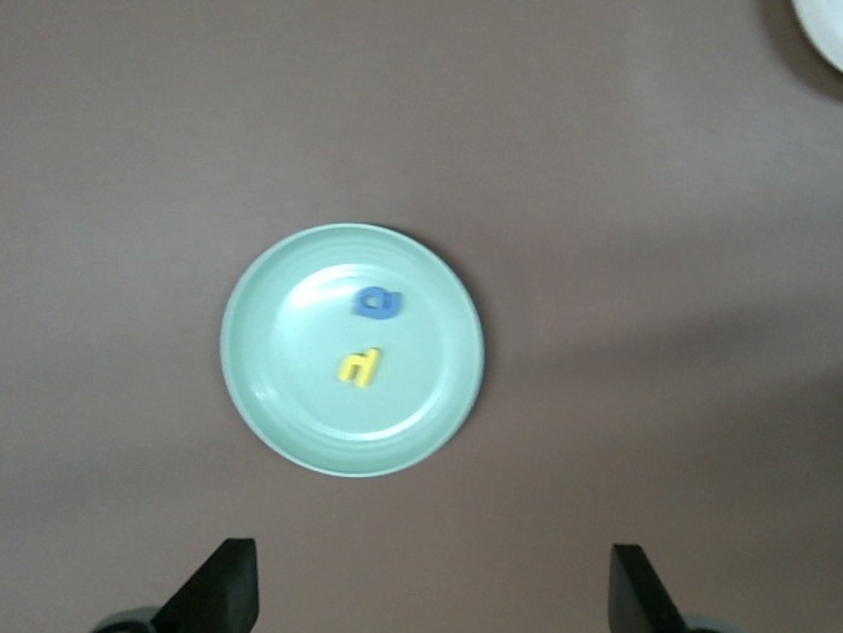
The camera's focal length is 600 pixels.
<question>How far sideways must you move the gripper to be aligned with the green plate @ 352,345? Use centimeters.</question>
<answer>left by 8.7</answer>
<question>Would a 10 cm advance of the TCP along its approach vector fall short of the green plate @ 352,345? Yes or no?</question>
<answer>Yes.</answer>
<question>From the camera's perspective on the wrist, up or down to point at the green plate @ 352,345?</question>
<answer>up</answer>
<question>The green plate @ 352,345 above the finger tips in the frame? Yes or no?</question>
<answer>Yes.</answer>
